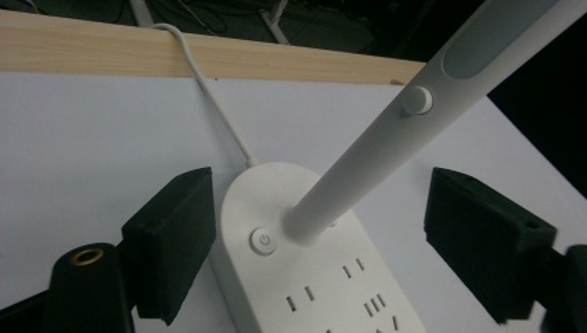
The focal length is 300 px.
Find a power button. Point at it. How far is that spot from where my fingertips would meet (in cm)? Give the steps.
Where the fingertips would meet: pixel (319, 186), depth ~ 11.4 cm
Power button: pixel (263, 242), depth ~ 16.8 cm
Ahead = object depth - fingertip depth = 16.8 - 11.4 = 5.4 cm
Right of the fingertips ~ -2.6 cm
Down from the fingertips ~ 3.5 cm
Total distance = sqrt(ahead**2 + right**2 + down**2) = sqrt(5.4**2 + (-2.6)**2 + 3.5**2) = 6.9 cm
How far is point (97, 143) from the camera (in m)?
0.193
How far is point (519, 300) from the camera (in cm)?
6.9
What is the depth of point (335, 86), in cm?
36.5
